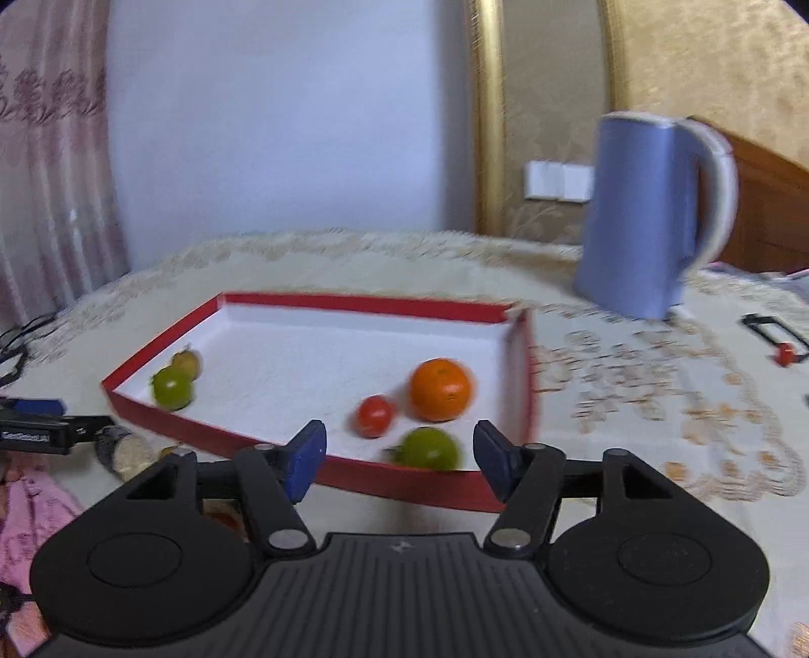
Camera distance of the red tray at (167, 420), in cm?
21.9 cm
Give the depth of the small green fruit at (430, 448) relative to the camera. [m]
0.193 m
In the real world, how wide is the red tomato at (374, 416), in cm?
2.4 cm
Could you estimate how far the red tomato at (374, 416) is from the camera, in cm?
23.5 cm
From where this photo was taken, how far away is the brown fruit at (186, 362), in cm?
28.8 cm
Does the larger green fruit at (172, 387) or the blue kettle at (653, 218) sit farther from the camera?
the blue kettle
